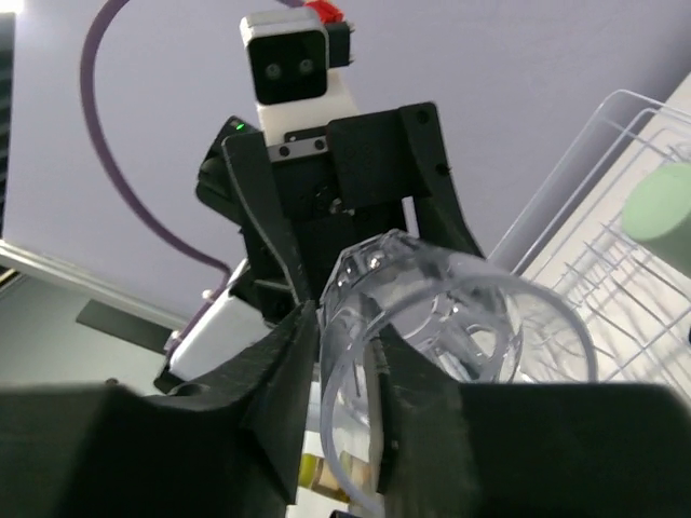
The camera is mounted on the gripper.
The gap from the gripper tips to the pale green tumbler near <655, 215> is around 10.0 in.
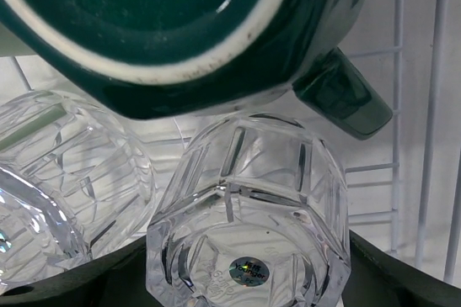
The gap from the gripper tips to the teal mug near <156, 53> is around 4.2 in.
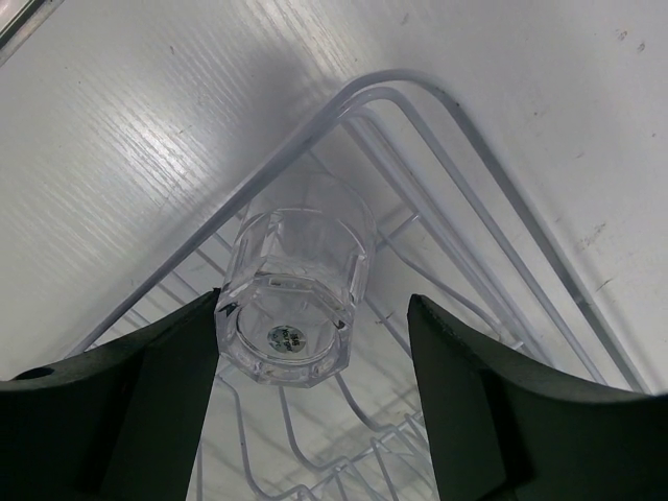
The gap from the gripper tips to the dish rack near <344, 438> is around 7.0 in.
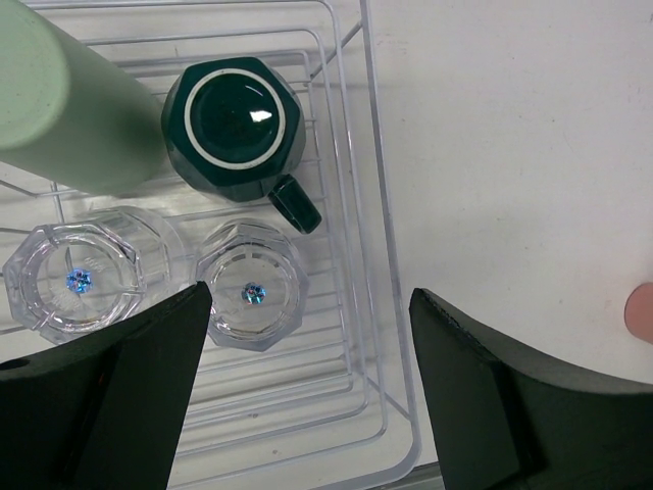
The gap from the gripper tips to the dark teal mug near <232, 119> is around 3.7 in.
